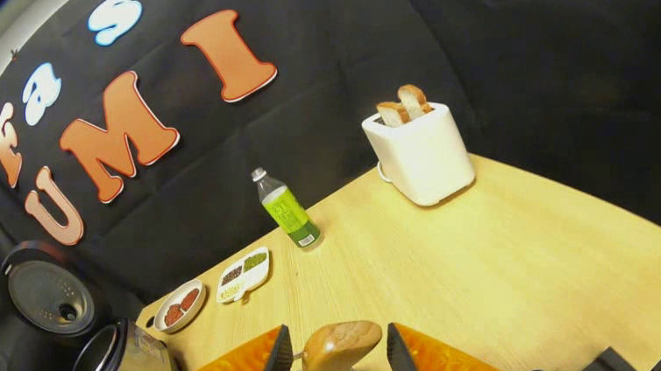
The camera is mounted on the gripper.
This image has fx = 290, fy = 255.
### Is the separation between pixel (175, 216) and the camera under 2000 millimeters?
yep

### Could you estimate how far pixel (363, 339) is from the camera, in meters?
approximately 0.114 meters

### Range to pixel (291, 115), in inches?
approximately 28.3 inches

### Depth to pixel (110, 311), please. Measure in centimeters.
approximately 81.7 centimeters

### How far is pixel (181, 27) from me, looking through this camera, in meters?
approximately 0.568 meters

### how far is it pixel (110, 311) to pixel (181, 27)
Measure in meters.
approximately 1.264 meters

